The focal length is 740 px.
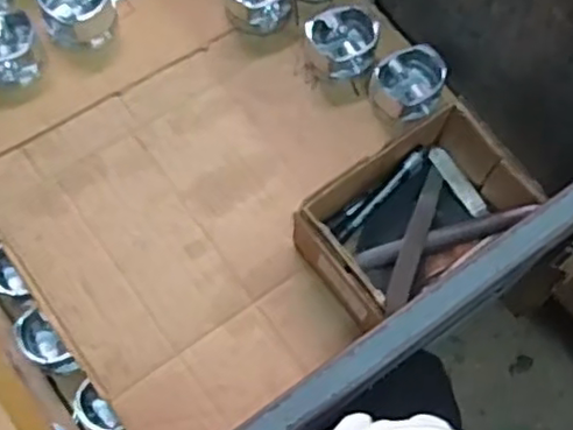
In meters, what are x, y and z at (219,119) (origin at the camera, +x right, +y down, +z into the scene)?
(-0.069, -0.100, 0.799)

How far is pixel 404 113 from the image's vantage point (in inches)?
30.88

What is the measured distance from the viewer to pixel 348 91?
0.81 m

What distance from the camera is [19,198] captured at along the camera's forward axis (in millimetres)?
755

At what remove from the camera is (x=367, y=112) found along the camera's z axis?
0.81 meters

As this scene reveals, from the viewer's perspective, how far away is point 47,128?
0.79 m

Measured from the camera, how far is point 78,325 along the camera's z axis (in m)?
0.71

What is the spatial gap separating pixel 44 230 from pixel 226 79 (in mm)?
245

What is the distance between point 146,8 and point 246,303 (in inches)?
14.09

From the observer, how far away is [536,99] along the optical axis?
0.68 meters

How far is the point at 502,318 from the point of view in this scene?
3.591 feet

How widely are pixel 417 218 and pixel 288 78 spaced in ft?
0.76

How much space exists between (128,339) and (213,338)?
82mm

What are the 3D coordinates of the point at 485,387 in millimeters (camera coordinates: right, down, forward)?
(294, 255, 1060)

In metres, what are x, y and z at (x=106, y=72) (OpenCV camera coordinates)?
(-0.190, -0.150, 0.817)

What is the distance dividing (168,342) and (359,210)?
0.22 metres

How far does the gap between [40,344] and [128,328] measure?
3.70 inches

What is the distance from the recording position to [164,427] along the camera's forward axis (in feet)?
2.25
